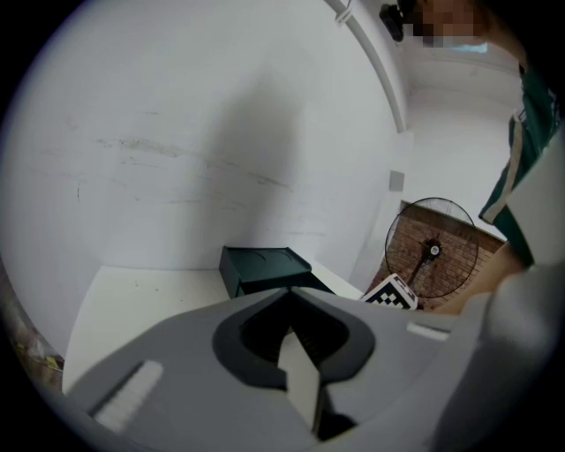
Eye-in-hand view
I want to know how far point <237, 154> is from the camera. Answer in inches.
Estimated at 11.5 in.
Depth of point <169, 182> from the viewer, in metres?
Looks like 0.224 m.
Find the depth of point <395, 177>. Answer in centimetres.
That's 108.9 cm.
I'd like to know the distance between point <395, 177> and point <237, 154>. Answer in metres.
Close to 1.518 m.
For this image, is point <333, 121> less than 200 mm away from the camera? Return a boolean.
false
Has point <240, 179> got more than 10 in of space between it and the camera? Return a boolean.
true
